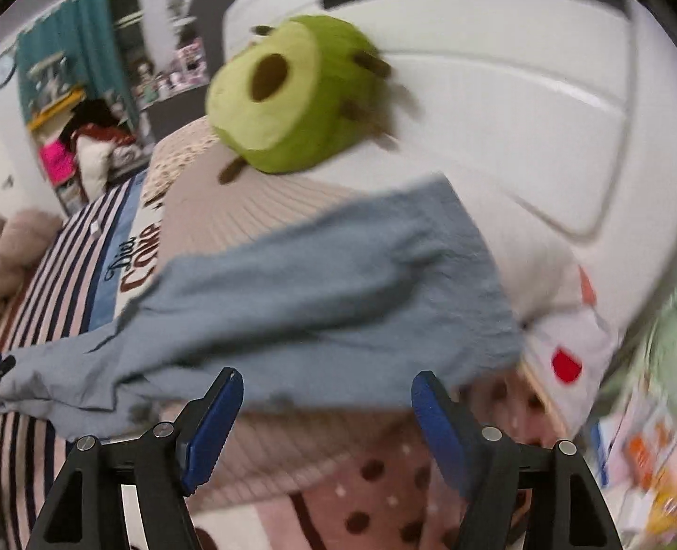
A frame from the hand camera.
- distance from camera to the surface at (359, 156): 37 centimetres.
- the surface at (507, 201) depth from viewpoint: 25 centimetres.
- camera depth of the surface at (310, 199): 32 centimetres.
- distant one of the surface at (149, 504), the surface at (237, 240): The surface at (237, 240).
- distance camera to the surface at (386, 528): 15 centimetres.
- est. distance the surface at (386, 528) to the surface at (237, 240): 31 centimetres.
- the surface at (319, 123) distance from viewpoint: 36 centimetres.
- range the surface at (319, 123) to the surface at (149, 504): 42 centimetres.
